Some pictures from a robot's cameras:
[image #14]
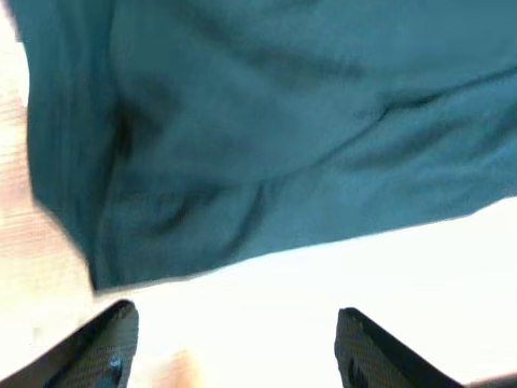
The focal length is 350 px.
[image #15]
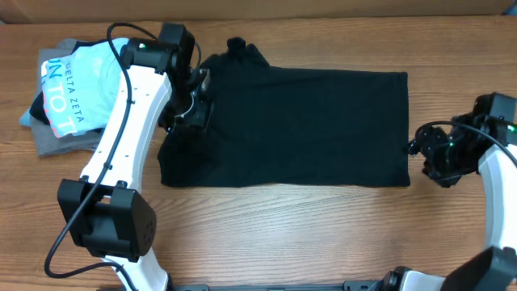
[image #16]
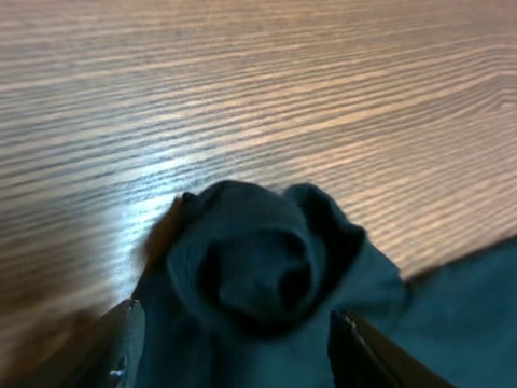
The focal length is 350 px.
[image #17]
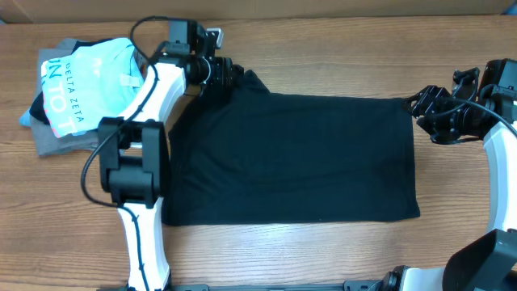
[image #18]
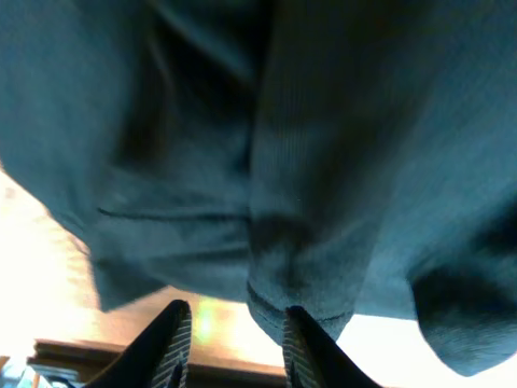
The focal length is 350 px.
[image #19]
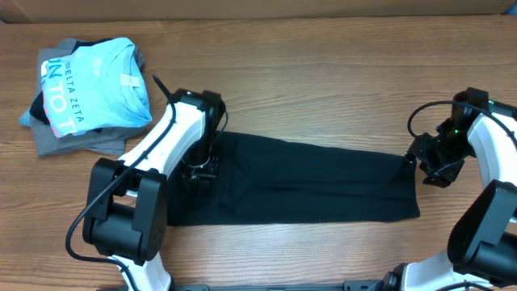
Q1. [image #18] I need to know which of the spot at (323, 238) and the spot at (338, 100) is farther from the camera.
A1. Between the spot at (323, 238) and the spot at (338, 100), the object deeper in the scene is the spot at (323, 238).

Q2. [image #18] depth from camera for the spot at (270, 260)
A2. From where the picture was taken, the spot at (270, 260) is about 13.4 centimetres away.

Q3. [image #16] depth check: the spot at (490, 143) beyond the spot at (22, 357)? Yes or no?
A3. yes

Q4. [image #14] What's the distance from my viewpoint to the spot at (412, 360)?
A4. The scene depth at the spot at (412, 360) is 6.5 centimetres.

